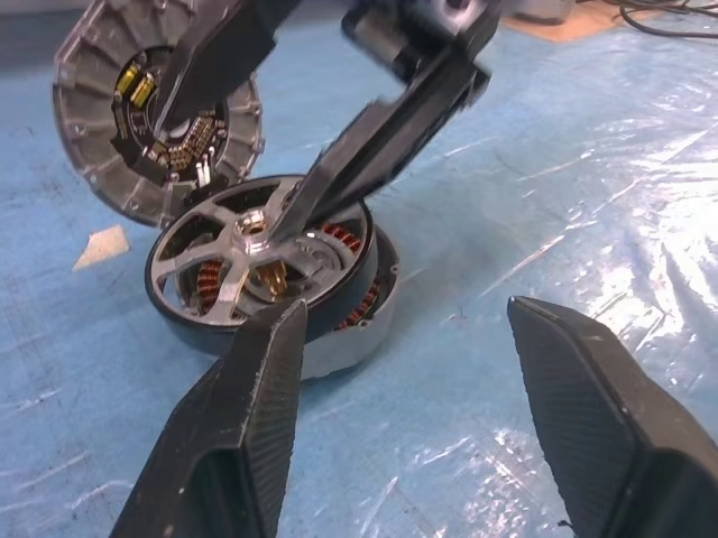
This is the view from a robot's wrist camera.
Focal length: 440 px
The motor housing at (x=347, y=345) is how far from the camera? 17.2 cm
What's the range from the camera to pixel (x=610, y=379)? 6.9 cm
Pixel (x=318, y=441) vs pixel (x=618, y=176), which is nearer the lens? Pixel (x=318, y=441)
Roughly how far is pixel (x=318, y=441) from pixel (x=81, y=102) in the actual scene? 14.6 cm
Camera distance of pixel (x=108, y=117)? 15.8 cm
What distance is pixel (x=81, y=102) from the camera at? 14.8 cm
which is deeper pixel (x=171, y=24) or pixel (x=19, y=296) Pixel (x=19, y=296)
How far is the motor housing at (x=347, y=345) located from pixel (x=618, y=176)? 26.0 cm
